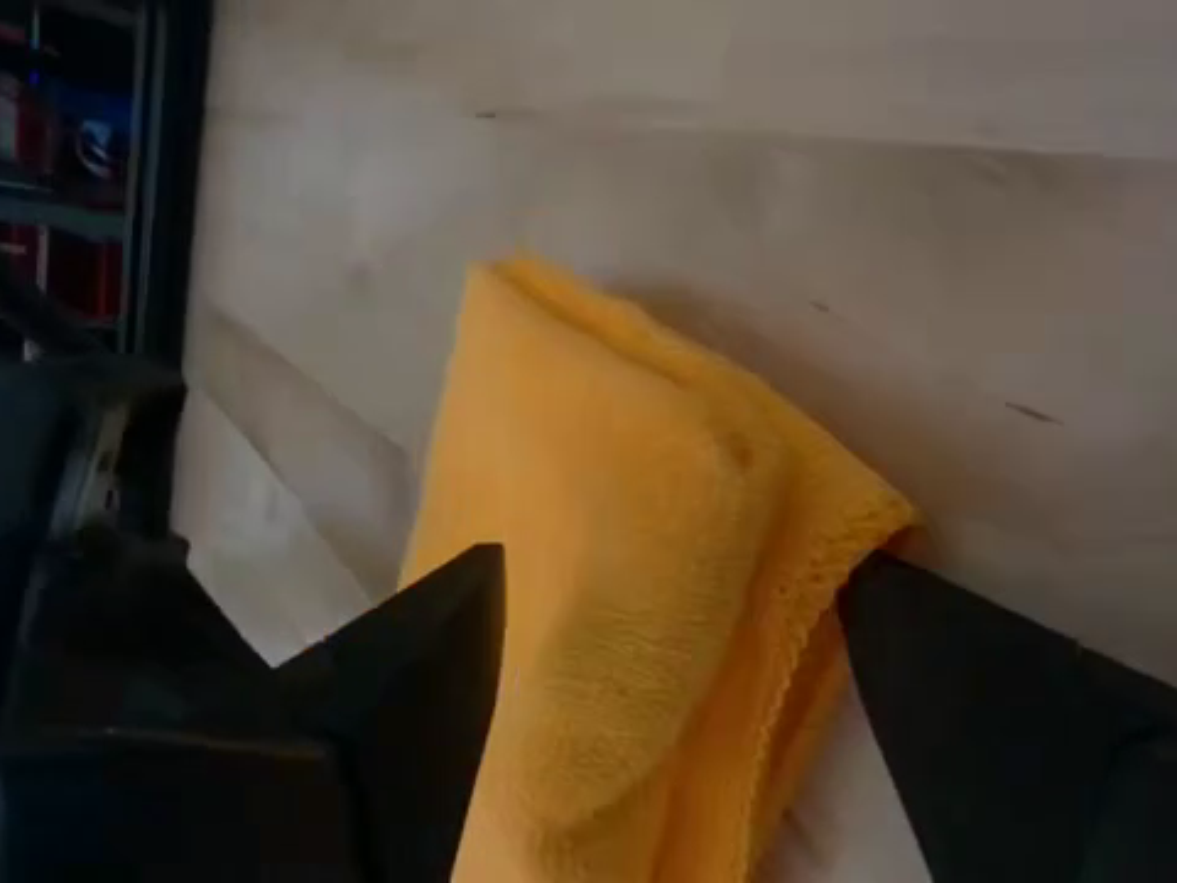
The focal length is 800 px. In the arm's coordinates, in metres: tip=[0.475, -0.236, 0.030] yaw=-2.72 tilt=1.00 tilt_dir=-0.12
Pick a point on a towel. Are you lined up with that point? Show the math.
Towel: at (626, 589)
Going straight down, the gripper lands at: (696, 586)
Error right in the image ≈ -0.012 m
Error up in the image ≈ -0.001 m
Image right, in the arm's axes = (cos(yaw), sin(yaw)) = (cos(-2.72), sin(-2.72)) = (-0.912, -0.409)
Image up, in the arm's axes = (-sin(yaw), cos(yaw)) = (0.409, -0.912)
Move = error right × image right + error up × image up = -0.012 × (-0.912, -0.409) + (-0.001) × (0.409, -0.912) = (0.011, 0.006) m
Target = tip + move = (0.475, -0.236) + (0.011, 0.006) = (0.486, -0.230) m
Distance to move = √(0.011² + 0.006²) = 0.013 m
Lined up (within 0.02 m)? 0.013 < 0.02, so yes
